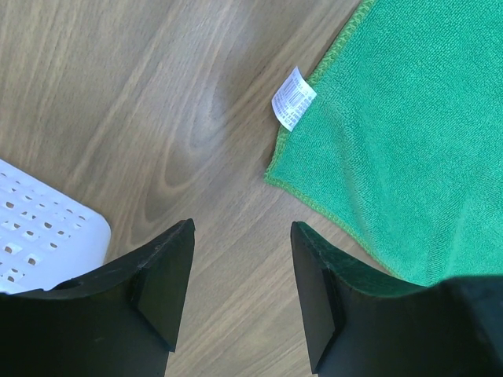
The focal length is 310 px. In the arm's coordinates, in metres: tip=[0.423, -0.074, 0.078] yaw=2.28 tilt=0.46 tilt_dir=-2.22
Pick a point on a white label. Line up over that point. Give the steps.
White label: at (294, 97)
Where the gripper would land: (254, 179)
Error right in the picture ≈ 0.024 m
Error up in the picture ≈ 0.054 m
Picture right, in the arm's axes = (cos(yaw), sin(yaw)) = (cos(2.28), sin(2.28)) = (-0.651, 0.759)
Picture up, in the arm's axes = (-sin(yaw), cos(yaw)) = (-0.759, -0.651)
Move = error right * picture right + error up * picture up = 0.024 * (-0.651, 0.759) + 0.054 * (-0.759, -0.651) = (-0.057, -0.017) m
Target = tip + move = (0.423, -0.074) + (-0.057, -0.017) = (0.366, -0.091) m
Length of the move = sqrt((-0.057)^2 + (-0.017)^2) = 0.059 m
Lined up before the move (within 0.02 m)? 0.059 >= 0.02, so no
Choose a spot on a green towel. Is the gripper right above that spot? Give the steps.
Green towel: at (394, 153)
Where the gripper would land: (254, 179)
Error right in the picture ≈ 0.085 m
Error up in the picture ≈ 0.021 m
Picture right, in the arm's axes = (cos(yaw), sin(yaw)) = (cos(2.28), sin(2.28)) = (-0.651, 0.759)
Picture up, in the arm's axes = (-sin(yaw), cos(yaw)) = (-0.759, -0.651)
Move = error right * picture right + error up * picture up = 0.085 * (-0.651, 0.759) + 0.021 * (-0.759, -0.651) = (-0.071, 0.051) m
Target = tip + move = (0.423, -0.074) + (-0.071, 0.051) = (0.352, -0.023) m
Length of the move = sqrt((-0.071)^2 + 0.051^2) = 0.087 m
Lined up (within 0.02 m)? 0.087 >= 0.02, so no
